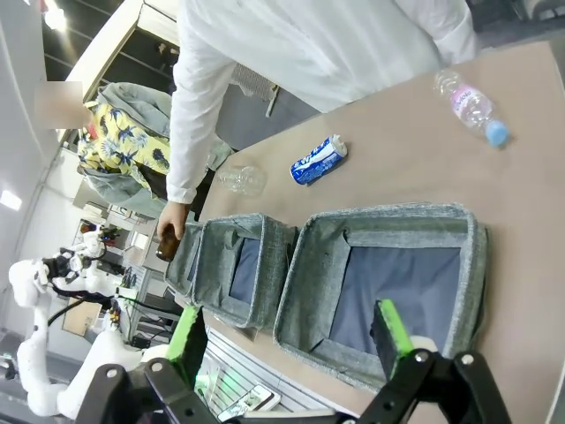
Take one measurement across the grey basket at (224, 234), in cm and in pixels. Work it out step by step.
True span ≈ 23.0 cm
Edges: (226, 322), (254, 214)
Apparent span = sqrt((254 - 226)^2 + (322 - 214)^2) = 112 px
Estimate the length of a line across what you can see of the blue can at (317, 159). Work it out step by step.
True span ≈ 5.3 cm
Edges: (311, 151), (327, 171)
Apparent span = sqrt((327 - 311)^2 + (171 - 151)^2) = 26 px
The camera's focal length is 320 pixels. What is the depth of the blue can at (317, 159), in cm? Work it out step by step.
Depth = focal length * true span / apparent span = 320 * 5.3 / 26 = 65.2 cm
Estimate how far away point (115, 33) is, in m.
4.743
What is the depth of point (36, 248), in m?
4.820
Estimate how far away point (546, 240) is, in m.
0.276
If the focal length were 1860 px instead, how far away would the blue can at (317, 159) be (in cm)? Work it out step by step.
Depth = focal length * true span / apparent span = 1860 * 5.3 / 26 = 379.2 cm
